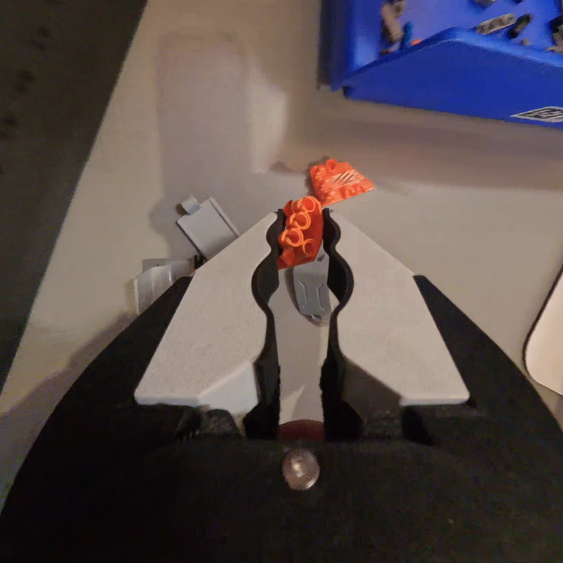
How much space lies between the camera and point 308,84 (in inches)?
7.19

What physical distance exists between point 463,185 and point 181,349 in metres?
0.226

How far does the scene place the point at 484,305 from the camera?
244 millimetres

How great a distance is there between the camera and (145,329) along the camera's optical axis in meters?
0.081

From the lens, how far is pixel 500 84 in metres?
0.133

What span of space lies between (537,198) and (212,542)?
298mm

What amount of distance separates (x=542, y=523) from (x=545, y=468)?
0.038 feet

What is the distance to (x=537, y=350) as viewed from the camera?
260 millimetres

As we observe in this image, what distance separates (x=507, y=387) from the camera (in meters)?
0.065

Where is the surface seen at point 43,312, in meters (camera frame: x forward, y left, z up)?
(0.185, 0.125, -0.013)

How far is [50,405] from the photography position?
0.197m

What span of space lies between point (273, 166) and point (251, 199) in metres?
0.024

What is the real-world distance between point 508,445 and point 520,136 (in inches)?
10.00

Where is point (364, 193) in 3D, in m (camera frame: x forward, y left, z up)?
(0.205, -0.056, 0.060)

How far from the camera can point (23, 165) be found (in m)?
0.151

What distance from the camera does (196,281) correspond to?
94 mm

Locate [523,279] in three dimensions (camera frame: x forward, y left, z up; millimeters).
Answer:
(246, -194, 4)

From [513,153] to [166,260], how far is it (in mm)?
255
